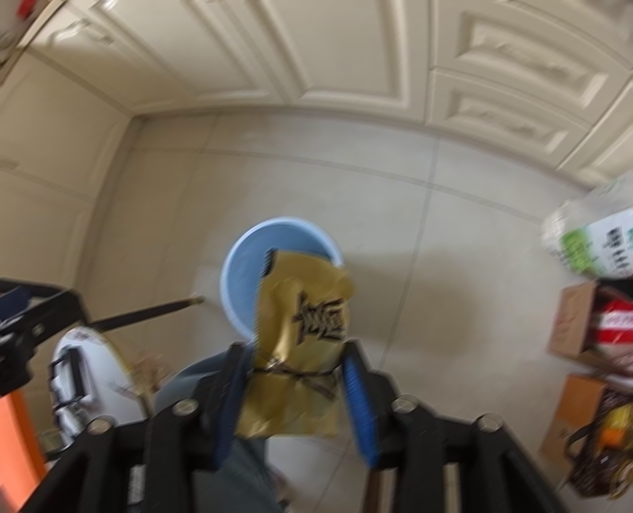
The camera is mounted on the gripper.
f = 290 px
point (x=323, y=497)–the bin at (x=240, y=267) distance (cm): 71.3
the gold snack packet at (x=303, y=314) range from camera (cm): 10.7
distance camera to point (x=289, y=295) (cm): 10.8
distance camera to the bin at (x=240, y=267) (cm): 59.3
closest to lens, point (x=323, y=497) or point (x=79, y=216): point (x=323, y=497)
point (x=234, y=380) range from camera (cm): 8.8
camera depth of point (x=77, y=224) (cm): 89.4
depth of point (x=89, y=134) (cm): 83.0
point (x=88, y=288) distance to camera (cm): 99.5
